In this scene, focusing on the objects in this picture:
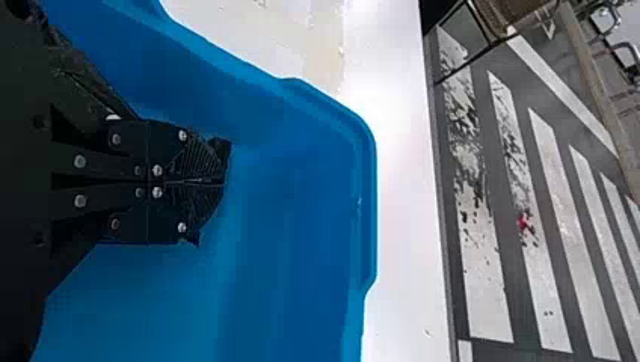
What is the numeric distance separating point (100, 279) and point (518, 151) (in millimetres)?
3066

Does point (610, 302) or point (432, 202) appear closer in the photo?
point (432, 202)

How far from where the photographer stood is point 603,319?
2575 millimetres

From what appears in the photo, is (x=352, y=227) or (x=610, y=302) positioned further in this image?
(x=610, y=302)

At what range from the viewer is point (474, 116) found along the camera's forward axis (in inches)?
95.36

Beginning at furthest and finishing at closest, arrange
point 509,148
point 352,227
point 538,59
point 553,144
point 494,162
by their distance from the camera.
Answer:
point 538,59
point 553,144
point 509,148
point 494,162
point 352,227

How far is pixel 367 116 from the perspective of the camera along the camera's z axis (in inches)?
14.87

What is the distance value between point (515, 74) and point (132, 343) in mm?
3965

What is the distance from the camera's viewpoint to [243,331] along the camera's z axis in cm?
21.3

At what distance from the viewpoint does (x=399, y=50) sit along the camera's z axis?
18.84 inches

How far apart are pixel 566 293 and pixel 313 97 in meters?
2.895

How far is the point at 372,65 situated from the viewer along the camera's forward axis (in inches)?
16.54

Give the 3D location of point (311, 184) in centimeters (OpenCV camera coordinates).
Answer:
(-1.0, 0.4, 25.4)

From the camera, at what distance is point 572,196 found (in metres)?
3.136

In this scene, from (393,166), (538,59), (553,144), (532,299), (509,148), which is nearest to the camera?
(393,166)

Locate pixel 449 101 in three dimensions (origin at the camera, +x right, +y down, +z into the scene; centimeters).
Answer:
(86.2, -54.1, 226.2)

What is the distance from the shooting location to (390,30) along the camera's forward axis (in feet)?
1.581

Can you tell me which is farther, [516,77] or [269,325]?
[516,77]

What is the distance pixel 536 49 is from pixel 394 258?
488.3cm

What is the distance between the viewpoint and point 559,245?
2556 mm

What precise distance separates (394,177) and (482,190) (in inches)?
78.07

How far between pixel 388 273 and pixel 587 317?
2985 millimetres

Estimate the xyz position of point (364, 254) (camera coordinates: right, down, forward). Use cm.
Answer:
(2.5, 4.7, 20.6)
